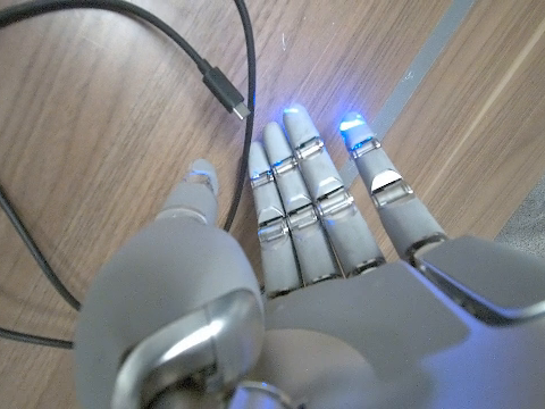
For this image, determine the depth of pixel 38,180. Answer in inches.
5.3
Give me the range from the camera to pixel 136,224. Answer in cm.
16.4
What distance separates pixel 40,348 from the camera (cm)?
16.1
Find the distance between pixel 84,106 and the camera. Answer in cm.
13.5
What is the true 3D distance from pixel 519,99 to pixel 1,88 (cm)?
43.1
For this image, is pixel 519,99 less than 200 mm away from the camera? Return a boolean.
false
